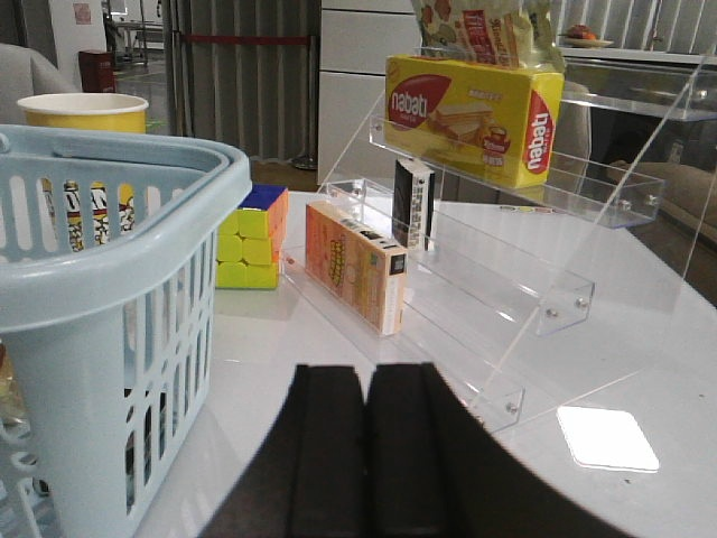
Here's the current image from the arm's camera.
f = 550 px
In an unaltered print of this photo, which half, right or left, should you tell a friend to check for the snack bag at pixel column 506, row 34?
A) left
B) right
B
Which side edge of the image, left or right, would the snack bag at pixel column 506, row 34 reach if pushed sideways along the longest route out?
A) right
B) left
B
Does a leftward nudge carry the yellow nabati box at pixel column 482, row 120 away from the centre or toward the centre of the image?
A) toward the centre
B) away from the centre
A
